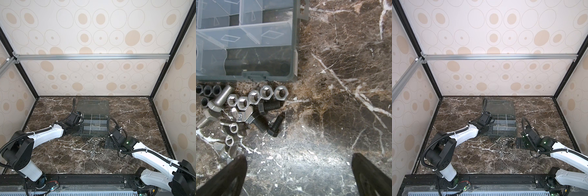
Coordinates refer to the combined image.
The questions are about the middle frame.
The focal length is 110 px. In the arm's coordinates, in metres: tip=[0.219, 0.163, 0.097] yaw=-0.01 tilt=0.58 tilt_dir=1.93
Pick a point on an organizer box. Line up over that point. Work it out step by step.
Organizer box: at (294, 50)
Going straight down, the gripper lands at: (311, 133)
Gap right in the image ≈ -0.015 m
Gap up in the image ≈ 0.110 m
Image right, in the arm's axes = (cos(yaw), sin(yaw)) = (cos(-0.01), sin(-0.01)) = (1.000, -0.010)
Image up, in the arm's axes = (-sin(yaw), cos(yaw)) = (0.010, 1.000)
Move = gap right * image right + gap up * image up = -0.015 * (1.000, -0.010) + 0.110 * (0.010, 1.000) = (-0.014, 0.110) m
New position = tip + move = (0.219, 0.163) + (-0.014, 0.110) = (0.205, 0.273) m
Distance to move = sqrt((-0.014)^2 + 0.110^2) = 0.111 m
Lined up already (within 0.02 m)? 0.111 >= 0.02, so no
